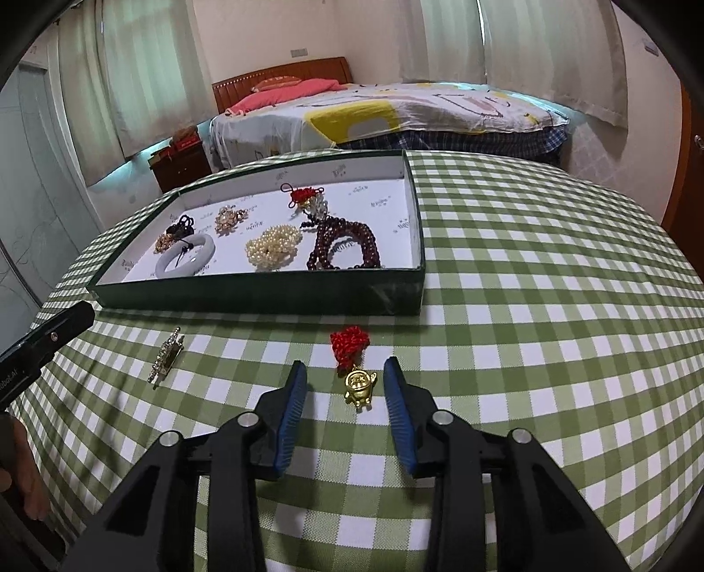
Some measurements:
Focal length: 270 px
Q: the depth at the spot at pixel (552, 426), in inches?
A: 3.5 in.
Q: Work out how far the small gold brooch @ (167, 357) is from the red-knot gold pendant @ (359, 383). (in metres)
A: 0.126 m.
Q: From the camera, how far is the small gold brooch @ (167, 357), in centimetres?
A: 14.9 cm.
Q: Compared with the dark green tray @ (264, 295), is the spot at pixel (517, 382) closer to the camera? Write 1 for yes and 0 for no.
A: 1
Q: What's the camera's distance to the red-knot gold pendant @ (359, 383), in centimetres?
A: 12.3 cm.
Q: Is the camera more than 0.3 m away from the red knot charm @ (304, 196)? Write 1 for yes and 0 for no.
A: 0
